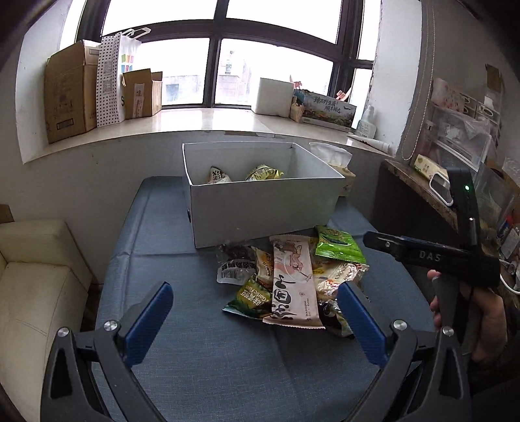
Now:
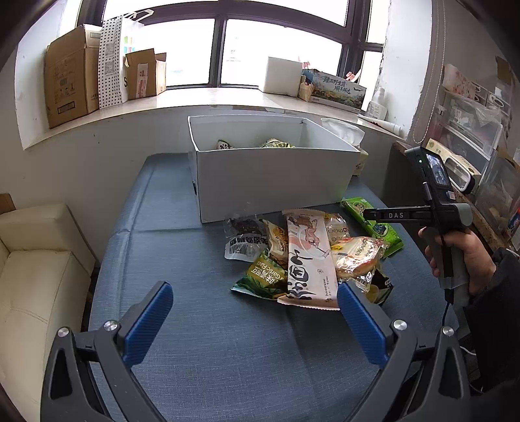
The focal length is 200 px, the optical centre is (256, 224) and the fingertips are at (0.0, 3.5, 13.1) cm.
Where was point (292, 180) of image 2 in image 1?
[278, 209]
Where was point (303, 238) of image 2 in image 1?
[288, 263]
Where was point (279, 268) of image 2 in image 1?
[266, 291]
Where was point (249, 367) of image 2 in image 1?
[238, 378]
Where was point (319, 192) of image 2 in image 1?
[305, 217]
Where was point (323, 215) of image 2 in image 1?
[308, 240]
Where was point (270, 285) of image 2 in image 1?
[257, 307]
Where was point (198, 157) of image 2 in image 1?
[191, 189]
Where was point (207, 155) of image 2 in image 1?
[200, 188]
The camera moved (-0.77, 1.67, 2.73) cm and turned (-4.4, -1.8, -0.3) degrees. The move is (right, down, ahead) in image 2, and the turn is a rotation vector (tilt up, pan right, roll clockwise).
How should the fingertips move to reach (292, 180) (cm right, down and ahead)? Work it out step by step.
In image 1: (278, 209)
Lens distortion: too large to triangulate
Estimated depth: about 30.8 cm
Right of the camera: about 5.6 cm
Down from the camera: about -7.0 cm
From the fingertips = (right, down, depth) - fingertips = (5.6, -7.0, 30.8) - (0.0, 3.5, 13.1) = (5.6, -10.5, 17.7) cm
Would the fingertips close on that exact spot? no
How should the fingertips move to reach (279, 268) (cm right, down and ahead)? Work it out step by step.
In image 1: (266, 291)
Lens distortion: small
Without the rotation = (266, 291) rotated by (4.4, 1.8, 0.3) degrees = (272, 274)
Shift in x = 272 - 279 = -7 px, too small to triangulate
Estimated depth: about 22.5 cm
Right of the camera = (x - centre x) * depth / focal length = (279 - 256) * 22.5 / 200 = 2.6 cm
Down from the camera = (y - centre y) * depth / focal length = (268 - 224) * 22.5 / 200 = 5.0 cm
From the fingertips = (right, down, depth) - fingertips = (2.6, 5.0, 22.5) - (0.0, 3.5, 13.1) = (2.6, 1.5, 9.4) cm
Would the fingertips close on that exact spot? no
